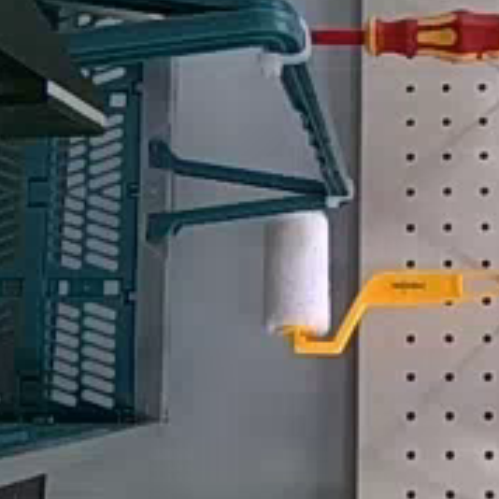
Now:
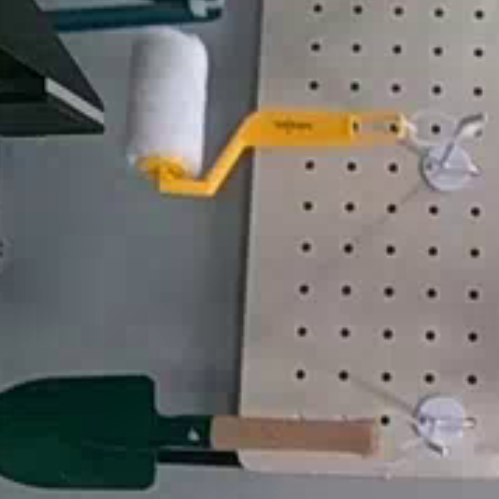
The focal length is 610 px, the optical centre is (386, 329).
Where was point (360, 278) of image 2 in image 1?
[461, 404]
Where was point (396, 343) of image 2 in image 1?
[497, 463]
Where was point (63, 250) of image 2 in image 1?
[187, 381]
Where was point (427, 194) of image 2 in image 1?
out of view
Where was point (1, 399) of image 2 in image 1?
out of view
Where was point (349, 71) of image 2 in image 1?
[441, 213]
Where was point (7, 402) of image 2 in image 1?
out of view
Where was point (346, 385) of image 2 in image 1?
out of view
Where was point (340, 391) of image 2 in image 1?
out of view
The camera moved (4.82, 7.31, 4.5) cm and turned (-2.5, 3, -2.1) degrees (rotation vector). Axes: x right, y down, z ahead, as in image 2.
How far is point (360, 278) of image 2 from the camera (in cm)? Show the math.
Match in image 1: (461, 404)
Lens distortion: small
With the camera's turn undone = (461, 404) rotated by (2.5, -3, 2.1) degrees = (426, 379)
Parallax in y = 379 - 278 = 101 px
Pixels from centre = 379 - 329 = 50 px
Depth = (focal length × move down - pixels from centre × move ahead) / parallax = (610 × 7.31 - 50 × 4.5) / 101 = (4459.1 - 225) / 101 = 4234.1 / 101 = 41.9 cm
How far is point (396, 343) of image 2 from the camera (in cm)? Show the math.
Match in image 1: (497, 463)
Lens distortion: small
With the camera's turn undone = (497, 463) rotated by (2.5, -3, 2.1) degrees = (459, 438)
Parallax in y = 438 - 343 = 95 px
Pixels from centre = 438 - 329 = 109 px
Depth = (focal length × move down - pixels from centre × move ahead) / parallax = (610 × 7.31 - 109 × 4.5) / 95 = (4459.1 - 490.5) / 95 = 3968.6 / 95 = 41.8 cm
